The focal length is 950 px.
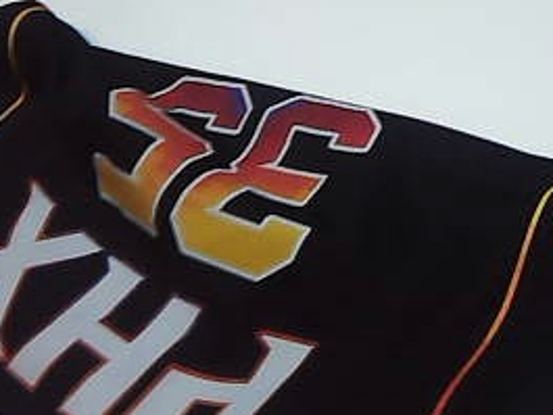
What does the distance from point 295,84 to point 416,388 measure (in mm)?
212

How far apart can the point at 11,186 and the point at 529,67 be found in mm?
290

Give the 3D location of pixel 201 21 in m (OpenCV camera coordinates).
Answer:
(-0.047, -0.115, 0.595)

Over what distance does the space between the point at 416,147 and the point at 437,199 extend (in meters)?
0.035

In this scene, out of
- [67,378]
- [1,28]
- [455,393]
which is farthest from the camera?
[1,28]

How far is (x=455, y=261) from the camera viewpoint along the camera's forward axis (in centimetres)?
41.7

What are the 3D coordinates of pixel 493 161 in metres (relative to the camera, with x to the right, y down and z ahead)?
(0.102, -0.021, 0.441)

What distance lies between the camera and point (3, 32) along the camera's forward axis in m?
0.590

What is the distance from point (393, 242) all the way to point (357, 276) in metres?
0.022

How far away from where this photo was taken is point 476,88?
482 millimetres

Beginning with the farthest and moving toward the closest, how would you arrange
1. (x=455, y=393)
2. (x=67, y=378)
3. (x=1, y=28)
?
(x=1, y=28)
(x=67, y=378)
(x=455, y=393)

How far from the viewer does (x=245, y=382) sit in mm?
428

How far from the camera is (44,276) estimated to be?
507mm

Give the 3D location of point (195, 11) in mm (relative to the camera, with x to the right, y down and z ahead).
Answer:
(-51, -123, 602)

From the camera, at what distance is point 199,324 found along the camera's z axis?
1.504ft

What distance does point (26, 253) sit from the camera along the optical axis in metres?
0.519

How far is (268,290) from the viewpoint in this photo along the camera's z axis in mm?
442

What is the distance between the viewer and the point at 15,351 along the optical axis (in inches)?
18.99

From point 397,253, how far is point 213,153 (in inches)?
4.94

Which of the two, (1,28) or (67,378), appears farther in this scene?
(1,28)

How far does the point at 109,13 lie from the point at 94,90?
0.375 feet

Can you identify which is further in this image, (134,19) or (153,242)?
(134,19)

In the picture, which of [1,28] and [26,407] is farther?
[1,28]
